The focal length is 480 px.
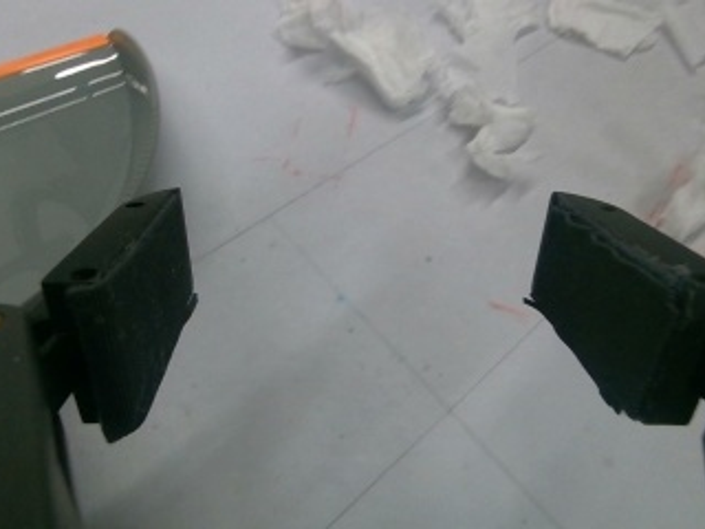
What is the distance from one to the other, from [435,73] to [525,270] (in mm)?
103

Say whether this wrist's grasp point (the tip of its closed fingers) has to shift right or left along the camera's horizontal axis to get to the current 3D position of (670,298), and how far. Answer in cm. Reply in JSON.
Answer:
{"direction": "right", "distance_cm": 4.8}

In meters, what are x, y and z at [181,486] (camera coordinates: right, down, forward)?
(-0.048, 0.062, 0.131)

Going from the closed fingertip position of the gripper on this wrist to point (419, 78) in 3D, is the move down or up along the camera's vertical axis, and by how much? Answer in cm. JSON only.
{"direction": "up", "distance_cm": 7.7}

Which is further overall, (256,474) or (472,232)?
(472,232)

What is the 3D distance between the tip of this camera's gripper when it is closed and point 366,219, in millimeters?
76

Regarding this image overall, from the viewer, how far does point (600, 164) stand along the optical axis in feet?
0.676

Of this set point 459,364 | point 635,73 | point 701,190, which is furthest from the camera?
point 635,73

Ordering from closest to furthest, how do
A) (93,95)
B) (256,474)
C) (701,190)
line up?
1. (256,474)
2. (701,190)
3. (93,95)

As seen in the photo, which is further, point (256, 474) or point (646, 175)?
point (646, 175)

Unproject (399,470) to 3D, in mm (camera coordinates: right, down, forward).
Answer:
(14, 59, 138)

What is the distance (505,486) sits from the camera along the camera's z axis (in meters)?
0.138

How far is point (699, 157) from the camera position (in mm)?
186

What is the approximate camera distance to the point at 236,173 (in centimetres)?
18.8

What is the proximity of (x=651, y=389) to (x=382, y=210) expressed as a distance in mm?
120

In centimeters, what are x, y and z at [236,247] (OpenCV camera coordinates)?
(-4.2, -0.6, 17.1)

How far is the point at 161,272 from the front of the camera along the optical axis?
0.090m

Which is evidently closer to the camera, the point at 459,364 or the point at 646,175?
the point at 459,364

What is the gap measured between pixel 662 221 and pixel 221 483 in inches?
7.22

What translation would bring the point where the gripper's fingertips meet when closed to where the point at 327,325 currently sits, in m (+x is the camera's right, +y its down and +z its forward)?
(-0.009, 0.025, 0.051)

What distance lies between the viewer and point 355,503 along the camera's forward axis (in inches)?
5.21

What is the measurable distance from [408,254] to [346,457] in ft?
0.242

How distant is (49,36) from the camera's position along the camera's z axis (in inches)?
8.67

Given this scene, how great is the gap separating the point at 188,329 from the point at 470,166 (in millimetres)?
128

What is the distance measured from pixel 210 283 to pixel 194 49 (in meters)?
0.127

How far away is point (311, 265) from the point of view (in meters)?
0.170

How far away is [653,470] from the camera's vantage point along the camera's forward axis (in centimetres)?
14.4
